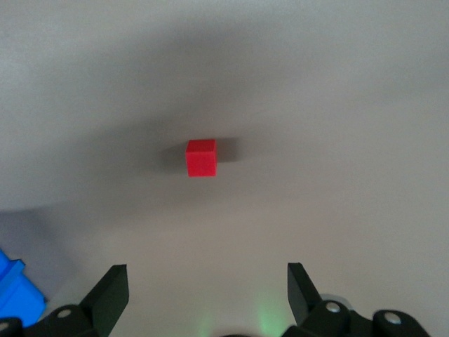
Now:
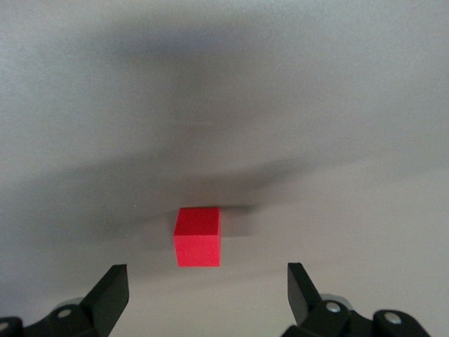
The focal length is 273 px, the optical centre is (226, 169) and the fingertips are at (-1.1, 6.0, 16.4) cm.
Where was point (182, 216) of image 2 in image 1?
[190, 144]
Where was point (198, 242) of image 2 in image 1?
[201, 157]
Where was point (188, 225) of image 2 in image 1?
[194, 147]
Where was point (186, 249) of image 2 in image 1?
[193, 163]
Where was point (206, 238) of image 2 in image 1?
[206, 154]
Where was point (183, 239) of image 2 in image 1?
[191, 155]
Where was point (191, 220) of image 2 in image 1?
[197, 145]
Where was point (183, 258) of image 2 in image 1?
[191, 170]
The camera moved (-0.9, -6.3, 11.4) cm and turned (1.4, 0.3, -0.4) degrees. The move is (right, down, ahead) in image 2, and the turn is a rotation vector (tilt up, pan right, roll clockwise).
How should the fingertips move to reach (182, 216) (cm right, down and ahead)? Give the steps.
In image 1: (190, 144)
Lens distortion: small
Without the rotation = (190, 144) rotated by (-1.4, -0.3, 0.4) degrees = (189, 150)
Parallax in y = 150 − 216 = -66 px
Pixels from centre = 150 − 169 = -19 px
Depth = (focal length × move down − pixels from centre × move ahead) ÷ parallax = (273 × (-6.3) − (-19) × 11.4) ÷ (-66) = (-1719.9 − (-216.6)) ÷ (-66) = -1503.3 ÷ (-66) = 22.8 cm
Right of the camera = (x − centre x) × depth ÷ focal length = (182 − 226) × 22.8 ÷ 273 = -3.7 cm
Down from the camera = (y − centre y) × depth ÷ focal length = (216 − 169) × 22.8 ÷ 273 = 3.9 cm
Offset = (right, down, depth) − fingertips = (-3.7, 3.9, 22.8) − (-1.1, 6.0, 16.4) = (-2.6, -2.1, 6.4) cm
Would closing now pinch that exact spot? no
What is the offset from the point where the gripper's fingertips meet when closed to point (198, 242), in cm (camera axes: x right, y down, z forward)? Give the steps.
In image 1: (201, 157)
Lens distortion: small
Without the rotation = (201, 157) rotated by (-1.4, -0.3, 0.4) degrees = (200, 163)
Parallax in y = 163 − 242 = -79 px
Pixels from centre = 163 − 169 = -6 px
Depth = (focal length × move down − pixels from centre × move ahead) ÷ parallax = (273 × (-6.3) − (-6) × 11.4) ÷ (-79) = (-1719.9 − (-68.4)) ÷ (-79) = -1651.5 ÷ (-79) = 20.9 cm
Right of the camera = (x − centre x) × depth ÷ focal length = (198 − 226) × 20.9 ÷ 273 = -2.1 cm
Down from the camera = (y − centre y) × depth ÷ focal length = (242 − 169) × 20.9 ÷ 273 = 5.6 cm
Offset = (right, down, depth) − fingertips = (-2.1, 5.6, 20.9) − (-1.1, 6.0, 16.4) = (-1.0, -0.4, 4.5) cm
Would closing now pinch that exact spot? no
